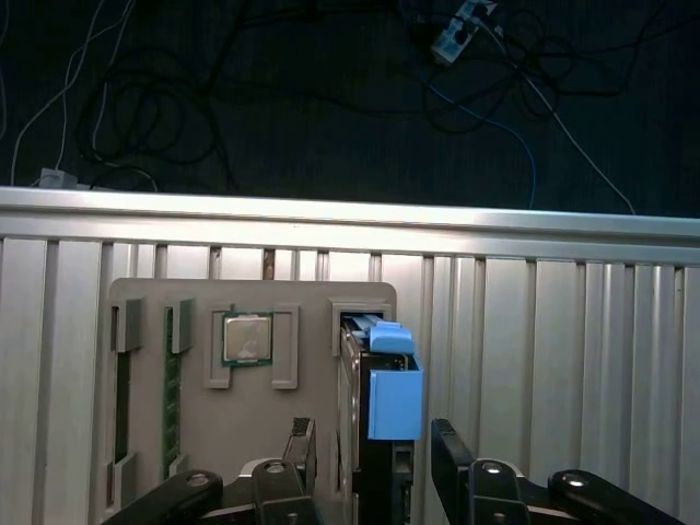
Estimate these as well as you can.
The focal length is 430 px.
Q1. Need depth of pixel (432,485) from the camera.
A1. Approximately 0.323 m

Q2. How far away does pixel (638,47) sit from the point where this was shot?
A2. Approximately 1.199 m

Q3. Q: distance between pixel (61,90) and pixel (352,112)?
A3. Approximately 0.787 m

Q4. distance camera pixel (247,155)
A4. Approximately 1.155 m

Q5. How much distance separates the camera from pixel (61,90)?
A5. Approximately 1.154 m

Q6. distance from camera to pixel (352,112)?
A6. Approximately 1.170 m

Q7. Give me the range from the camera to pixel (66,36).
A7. Approximately 1.159 m

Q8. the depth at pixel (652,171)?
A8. Approximately 1.201 m

